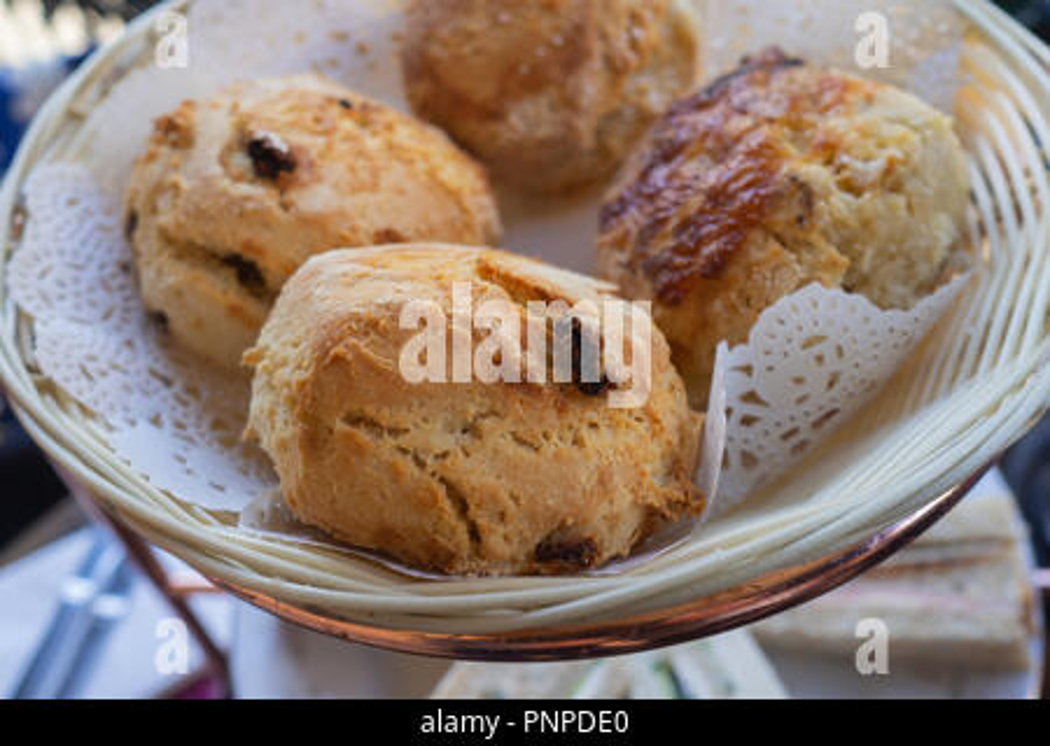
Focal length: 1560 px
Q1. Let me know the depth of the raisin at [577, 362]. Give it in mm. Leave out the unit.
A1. 232

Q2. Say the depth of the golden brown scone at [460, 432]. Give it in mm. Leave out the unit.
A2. 229

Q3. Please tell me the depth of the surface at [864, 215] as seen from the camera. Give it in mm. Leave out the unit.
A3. 256

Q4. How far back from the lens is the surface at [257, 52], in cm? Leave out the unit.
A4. 31.7

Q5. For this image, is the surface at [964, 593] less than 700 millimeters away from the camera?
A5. Yes

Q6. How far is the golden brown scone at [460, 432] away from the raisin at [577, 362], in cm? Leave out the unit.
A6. 2.0

